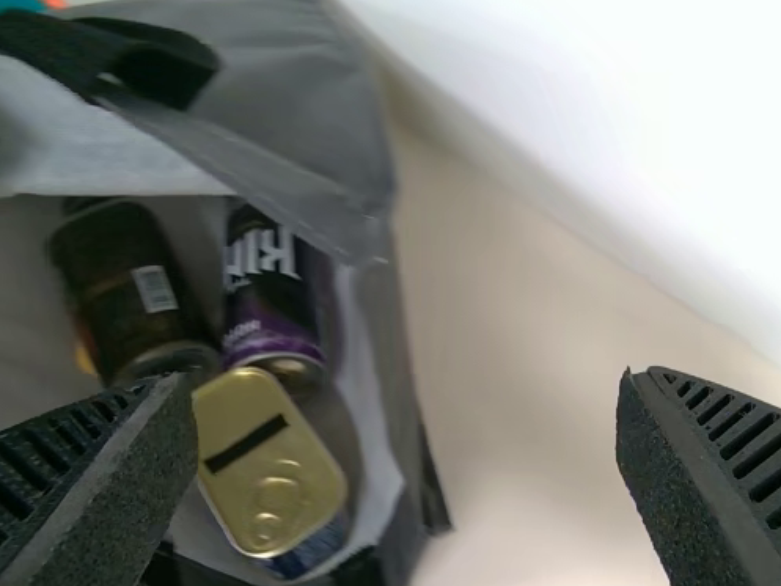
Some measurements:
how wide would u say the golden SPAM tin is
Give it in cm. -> 5.7
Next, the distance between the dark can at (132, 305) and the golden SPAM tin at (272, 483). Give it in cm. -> 12.4
